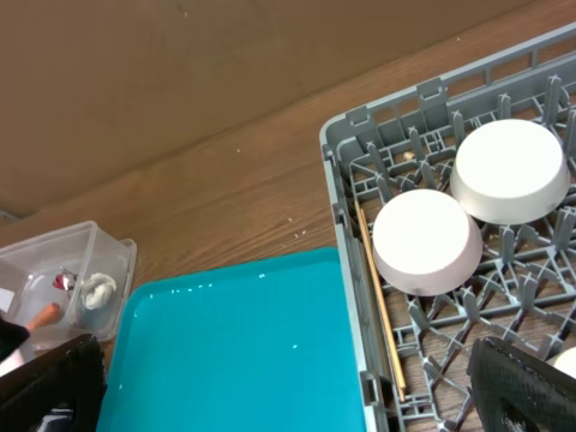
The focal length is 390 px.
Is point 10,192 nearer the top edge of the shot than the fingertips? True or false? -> True.
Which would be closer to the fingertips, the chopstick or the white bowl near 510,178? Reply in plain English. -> My pick is the white bowl.
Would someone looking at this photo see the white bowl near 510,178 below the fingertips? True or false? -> False.
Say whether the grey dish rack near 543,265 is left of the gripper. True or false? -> False
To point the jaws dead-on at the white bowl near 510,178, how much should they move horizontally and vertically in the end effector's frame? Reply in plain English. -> In the end effector's frame, pointing the fingers straight at the white bowl near 510,178 calls for a shift of 0.223 m to the right and 0.057 m down.
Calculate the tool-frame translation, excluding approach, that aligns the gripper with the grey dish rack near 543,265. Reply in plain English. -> Move 0.264 m to the right and 0.144 m down.
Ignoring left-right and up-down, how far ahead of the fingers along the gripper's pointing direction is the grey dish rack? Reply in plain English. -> The grey dish rack: 0.274 m.
